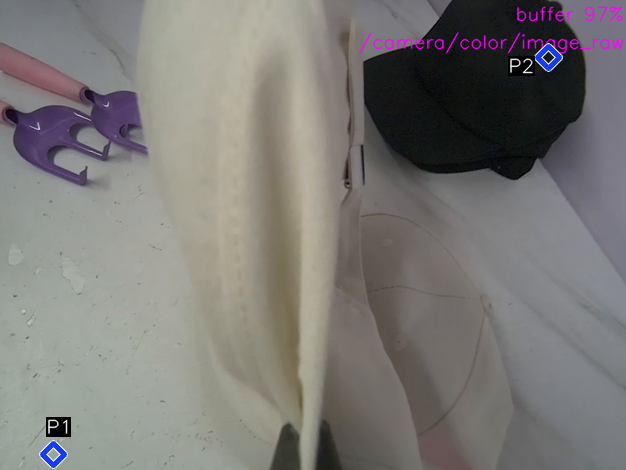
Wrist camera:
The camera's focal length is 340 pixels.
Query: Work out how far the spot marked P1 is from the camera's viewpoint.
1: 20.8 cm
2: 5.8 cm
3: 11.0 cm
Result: 1
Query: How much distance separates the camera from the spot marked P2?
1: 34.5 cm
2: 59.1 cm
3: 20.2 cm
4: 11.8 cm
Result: 1
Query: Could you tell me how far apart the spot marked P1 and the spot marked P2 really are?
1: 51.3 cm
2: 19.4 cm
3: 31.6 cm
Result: 1
